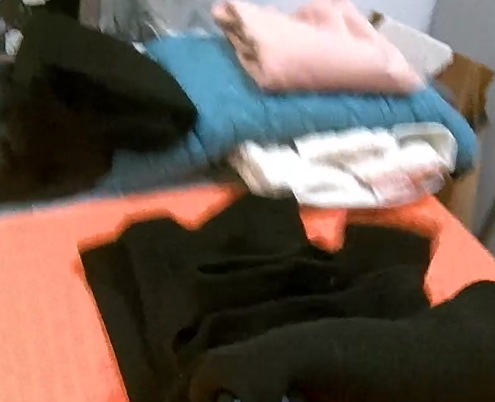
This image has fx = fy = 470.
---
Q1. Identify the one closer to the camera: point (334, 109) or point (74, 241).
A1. point (74, 241)

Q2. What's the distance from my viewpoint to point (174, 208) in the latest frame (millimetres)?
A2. 489

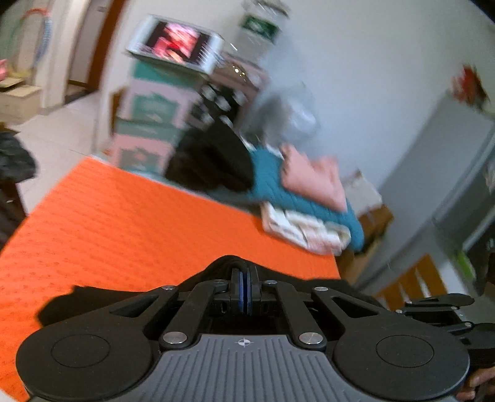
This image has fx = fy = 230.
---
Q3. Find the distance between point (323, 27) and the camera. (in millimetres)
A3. 830

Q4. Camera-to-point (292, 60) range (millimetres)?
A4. 952

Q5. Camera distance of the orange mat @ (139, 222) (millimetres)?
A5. 463

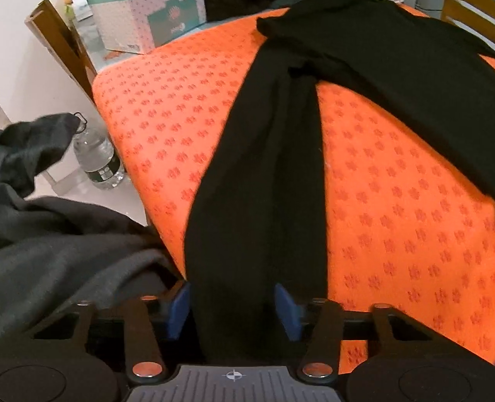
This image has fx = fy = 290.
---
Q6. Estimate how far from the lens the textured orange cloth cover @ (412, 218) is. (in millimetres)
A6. 212

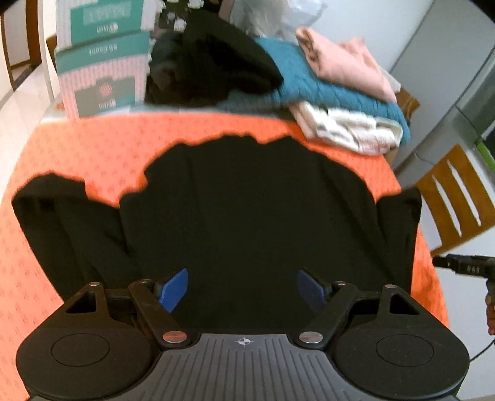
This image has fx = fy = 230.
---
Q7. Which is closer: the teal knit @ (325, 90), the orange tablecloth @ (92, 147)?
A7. orange tablecloth

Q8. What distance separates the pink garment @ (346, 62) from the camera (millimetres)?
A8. 348

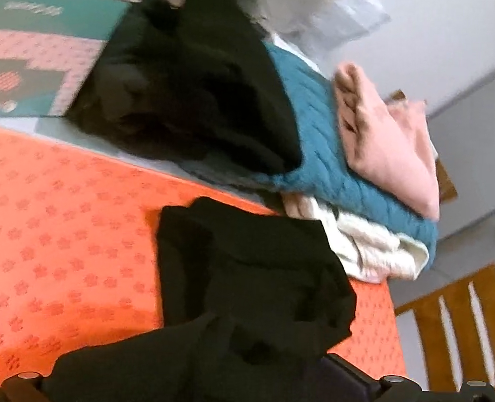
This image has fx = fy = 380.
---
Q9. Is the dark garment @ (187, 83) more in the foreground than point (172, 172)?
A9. yep

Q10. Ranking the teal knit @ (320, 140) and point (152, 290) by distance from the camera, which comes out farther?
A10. teal knit @ (320, 140)

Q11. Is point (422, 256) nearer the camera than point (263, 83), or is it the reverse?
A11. point (263, 83)

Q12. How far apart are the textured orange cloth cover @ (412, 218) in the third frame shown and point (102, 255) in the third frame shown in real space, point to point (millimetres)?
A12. 246

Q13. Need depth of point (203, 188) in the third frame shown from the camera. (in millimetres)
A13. 234

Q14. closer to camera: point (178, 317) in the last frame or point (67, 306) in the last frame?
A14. point (67, 306) in the last frame

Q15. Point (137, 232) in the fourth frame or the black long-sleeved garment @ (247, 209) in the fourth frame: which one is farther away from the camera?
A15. black long-sleeved garment @ (247, 209) in the fourth frame

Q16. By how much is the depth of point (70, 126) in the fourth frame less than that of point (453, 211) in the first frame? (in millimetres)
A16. 686

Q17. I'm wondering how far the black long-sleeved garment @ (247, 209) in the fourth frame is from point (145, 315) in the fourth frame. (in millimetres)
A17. 230

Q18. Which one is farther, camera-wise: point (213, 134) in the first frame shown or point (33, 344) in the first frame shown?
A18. point (213, 134) in the first frame shown

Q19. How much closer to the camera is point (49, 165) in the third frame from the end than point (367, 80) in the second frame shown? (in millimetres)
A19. 782

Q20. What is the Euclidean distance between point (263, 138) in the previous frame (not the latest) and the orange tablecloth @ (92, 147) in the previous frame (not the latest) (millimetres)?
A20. 295

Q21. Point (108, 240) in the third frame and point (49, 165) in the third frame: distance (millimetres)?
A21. 89

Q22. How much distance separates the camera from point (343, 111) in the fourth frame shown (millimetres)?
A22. 415

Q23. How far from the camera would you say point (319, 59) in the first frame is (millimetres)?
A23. 488

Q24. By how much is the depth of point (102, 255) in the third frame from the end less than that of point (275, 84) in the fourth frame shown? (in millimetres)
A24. 162

